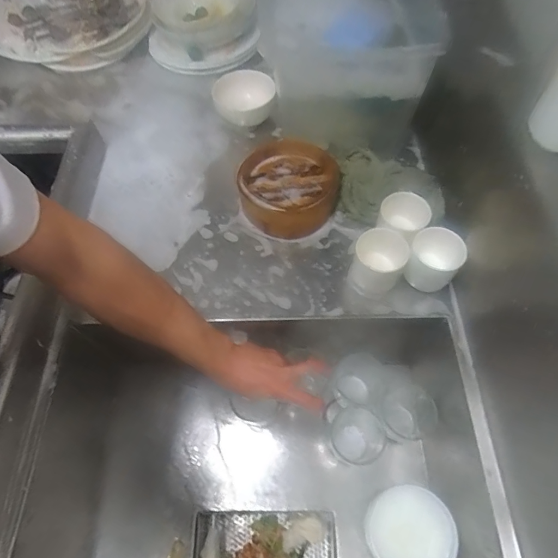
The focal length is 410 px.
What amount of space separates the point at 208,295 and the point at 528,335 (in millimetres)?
411

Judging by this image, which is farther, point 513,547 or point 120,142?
point 120,142

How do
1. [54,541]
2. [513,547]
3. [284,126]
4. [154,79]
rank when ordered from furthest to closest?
[154,79] → [284,126] → [54,541] → [513,547]

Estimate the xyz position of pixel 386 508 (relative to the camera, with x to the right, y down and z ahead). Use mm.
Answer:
(149, 319, 567)

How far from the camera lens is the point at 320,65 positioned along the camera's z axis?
623mm

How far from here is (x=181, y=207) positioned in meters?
0.654

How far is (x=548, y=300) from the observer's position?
0.468 meters

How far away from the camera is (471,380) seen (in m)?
0.499

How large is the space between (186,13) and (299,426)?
860 millimetres

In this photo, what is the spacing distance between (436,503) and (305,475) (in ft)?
0.627

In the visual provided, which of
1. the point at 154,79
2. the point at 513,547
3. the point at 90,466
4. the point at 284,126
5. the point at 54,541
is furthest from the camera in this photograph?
the point at 154,79

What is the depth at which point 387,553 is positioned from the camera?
54.4cm

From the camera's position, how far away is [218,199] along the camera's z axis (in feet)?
2.727

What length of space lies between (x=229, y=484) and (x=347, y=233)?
42.8 cm

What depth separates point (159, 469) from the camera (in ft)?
2.105

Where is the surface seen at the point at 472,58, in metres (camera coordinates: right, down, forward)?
(0.234, -0.267, 0.494)

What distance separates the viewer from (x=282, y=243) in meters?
0.606

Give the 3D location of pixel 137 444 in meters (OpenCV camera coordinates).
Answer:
(-0.227, 0.265, 0.652)

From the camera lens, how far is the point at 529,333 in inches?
19.53

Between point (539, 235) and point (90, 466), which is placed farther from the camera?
point (90, 466)

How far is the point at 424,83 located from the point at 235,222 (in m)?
0.328

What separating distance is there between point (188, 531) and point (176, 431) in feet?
0.469

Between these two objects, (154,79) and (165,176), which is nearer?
(165,176)
